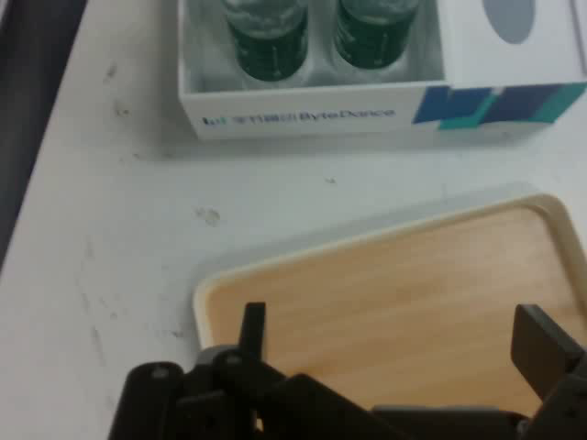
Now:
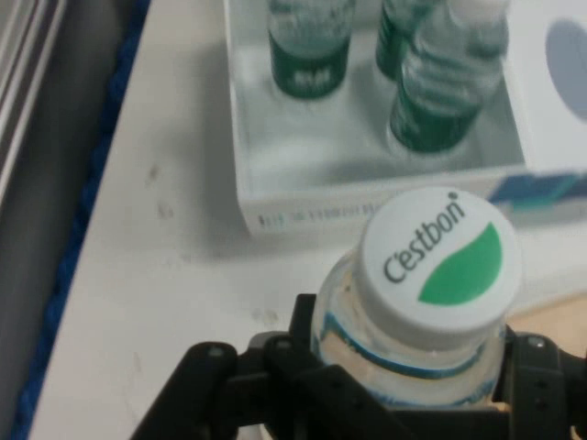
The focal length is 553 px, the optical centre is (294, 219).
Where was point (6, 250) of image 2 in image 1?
out of view
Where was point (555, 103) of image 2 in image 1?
[482, 23]
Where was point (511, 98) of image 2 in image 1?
[441, 16]
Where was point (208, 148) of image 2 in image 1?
[165, 54]
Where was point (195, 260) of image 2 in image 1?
[147, 158]
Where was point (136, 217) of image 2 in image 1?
[92, 115]
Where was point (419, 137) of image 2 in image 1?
[355, 48]
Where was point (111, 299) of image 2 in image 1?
[67, 189]
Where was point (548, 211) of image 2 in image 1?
[475, 130]
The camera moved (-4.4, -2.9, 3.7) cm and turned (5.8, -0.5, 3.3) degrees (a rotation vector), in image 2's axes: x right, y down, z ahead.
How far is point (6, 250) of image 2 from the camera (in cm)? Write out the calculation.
Match in image 1: out of view, so can't triangulate
Estimated depth ≈ 52.1 cm
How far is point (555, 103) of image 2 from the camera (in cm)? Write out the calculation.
Match in image 1: (482, 23)
Lens distortion: small
With the camera's turn undone = (482, 23) rotated by (-5.8, 0.5, -3.3) degrees = (472, 73)
Parallax in x = 472 − 555 = -83 px
Pixels from centre = 472 − 294 = 178 px
Depth = (focal length × move right − pixels from centre × move ahead) ÷ parallax = (553 × (-4.4) − 178 × 3.7) ÷ (-83) = (-2433.2 − 658.6) ÷ (-83) = -3091.8 ÷ (-83) = 37.3 cm
